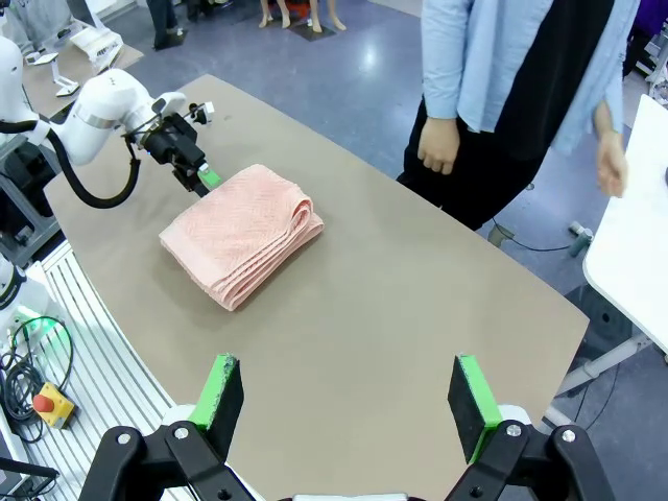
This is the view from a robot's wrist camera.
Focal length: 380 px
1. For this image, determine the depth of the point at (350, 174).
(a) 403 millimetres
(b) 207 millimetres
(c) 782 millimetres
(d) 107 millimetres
(c) 782 millimetres
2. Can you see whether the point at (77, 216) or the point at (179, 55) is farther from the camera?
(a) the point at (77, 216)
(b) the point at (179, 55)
(b) the point at (179, 55)
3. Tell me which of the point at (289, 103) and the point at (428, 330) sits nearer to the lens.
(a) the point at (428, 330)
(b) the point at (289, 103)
(a) the point at (428, 330)
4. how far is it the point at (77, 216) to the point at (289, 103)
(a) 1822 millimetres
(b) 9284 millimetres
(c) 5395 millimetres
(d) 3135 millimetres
(a) 1822 millimetres
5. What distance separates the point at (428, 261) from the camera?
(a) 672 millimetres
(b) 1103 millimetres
(a) 672 millimetres
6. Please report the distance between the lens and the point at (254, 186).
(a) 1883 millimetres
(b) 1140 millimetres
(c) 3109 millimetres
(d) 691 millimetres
(d) 691 millimetres
